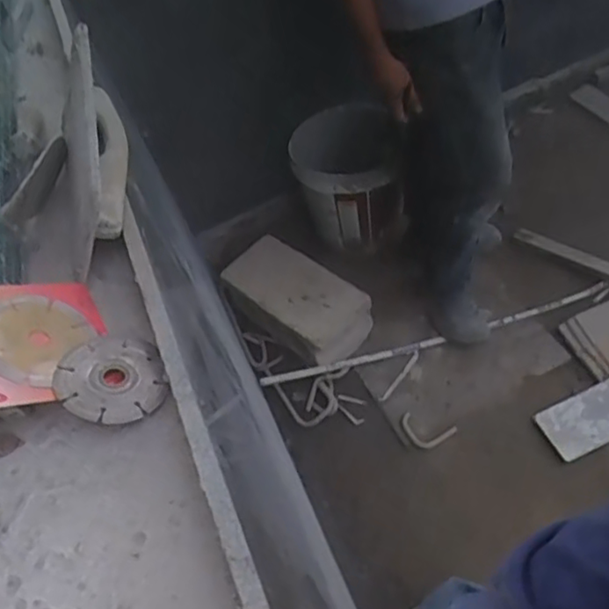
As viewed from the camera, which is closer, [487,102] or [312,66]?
[487,102]

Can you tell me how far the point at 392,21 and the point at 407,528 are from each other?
1.030 m

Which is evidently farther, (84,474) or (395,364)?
(395,364)

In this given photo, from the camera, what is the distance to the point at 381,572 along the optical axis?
4.482 feet

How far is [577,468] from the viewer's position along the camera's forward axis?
131.6 cm

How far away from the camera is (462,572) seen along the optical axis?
1.353 meters

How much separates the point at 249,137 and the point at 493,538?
1.033 m

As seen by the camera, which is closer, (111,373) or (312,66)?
(111,373)

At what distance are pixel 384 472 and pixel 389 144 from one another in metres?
0.721

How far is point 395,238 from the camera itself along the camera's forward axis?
1588mm

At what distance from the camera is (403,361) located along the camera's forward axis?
59.16 inches

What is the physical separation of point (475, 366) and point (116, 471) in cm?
107.6

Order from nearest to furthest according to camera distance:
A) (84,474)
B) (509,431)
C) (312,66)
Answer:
(84,474), (312,66), (509,431)

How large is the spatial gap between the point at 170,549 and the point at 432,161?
999 mm

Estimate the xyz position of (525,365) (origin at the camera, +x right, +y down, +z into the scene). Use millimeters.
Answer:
(502, 137, 1439)

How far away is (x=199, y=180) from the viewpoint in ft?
5.178

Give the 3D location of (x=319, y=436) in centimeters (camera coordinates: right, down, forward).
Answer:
(3.5, 30.9, 148.4)

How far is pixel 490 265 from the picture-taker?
154.2 centimetres

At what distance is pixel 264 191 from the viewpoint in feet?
5.140

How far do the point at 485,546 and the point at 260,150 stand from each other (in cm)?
100.6

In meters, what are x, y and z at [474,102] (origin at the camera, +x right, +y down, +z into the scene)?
(0.278, -0.331, 1.040)

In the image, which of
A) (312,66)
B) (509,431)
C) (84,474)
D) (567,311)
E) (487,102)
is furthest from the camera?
(567,311)

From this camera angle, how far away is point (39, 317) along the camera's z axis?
590 mm
